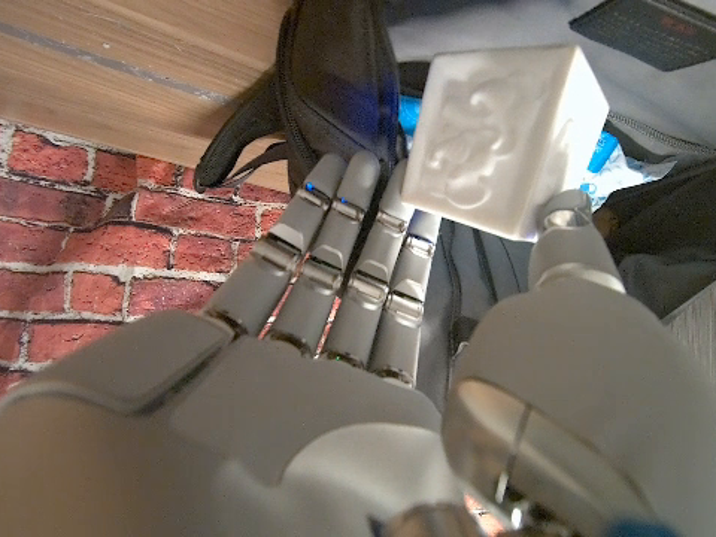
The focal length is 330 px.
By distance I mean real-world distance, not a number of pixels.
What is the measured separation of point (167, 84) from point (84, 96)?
139 mm

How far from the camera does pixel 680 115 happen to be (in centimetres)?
19.3

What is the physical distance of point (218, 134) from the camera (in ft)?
1.312

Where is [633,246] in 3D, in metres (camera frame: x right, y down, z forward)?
(0.286, -0.021, 0.323)

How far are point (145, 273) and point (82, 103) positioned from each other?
0.219 m

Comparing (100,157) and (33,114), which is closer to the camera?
(33,114)

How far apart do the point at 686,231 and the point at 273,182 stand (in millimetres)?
573

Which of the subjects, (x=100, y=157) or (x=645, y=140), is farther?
(x=100, y=157)

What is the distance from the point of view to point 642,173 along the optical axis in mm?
230

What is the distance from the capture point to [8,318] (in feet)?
1.802

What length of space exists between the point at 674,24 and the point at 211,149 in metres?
0.414

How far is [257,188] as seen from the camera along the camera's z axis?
651 millimetres

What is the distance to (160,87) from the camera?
1.262 ft

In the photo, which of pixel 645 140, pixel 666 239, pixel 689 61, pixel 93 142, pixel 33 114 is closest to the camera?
pixel 689 61

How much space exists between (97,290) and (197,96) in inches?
13.20

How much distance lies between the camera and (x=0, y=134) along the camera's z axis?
0.544 meters

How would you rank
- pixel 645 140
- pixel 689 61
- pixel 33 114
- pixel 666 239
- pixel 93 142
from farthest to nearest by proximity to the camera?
1. pixel 93 142
2. pixel 33 114
3. pixel 666 239
4. pixel 645 140
5. pixel 689 61

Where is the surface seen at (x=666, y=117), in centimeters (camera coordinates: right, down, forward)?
(19.7, -8.9, 20.0)

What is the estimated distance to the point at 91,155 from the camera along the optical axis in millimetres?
595

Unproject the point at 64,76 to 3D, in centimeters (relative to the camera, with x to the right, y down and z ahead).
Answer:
(-32.0, -19.4, 39.7)

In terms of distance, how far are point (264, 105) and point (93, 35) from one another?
5.95 inches

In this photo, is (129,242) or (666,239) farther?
(129,242)

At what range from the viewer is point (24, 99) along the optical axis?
18.39 inches
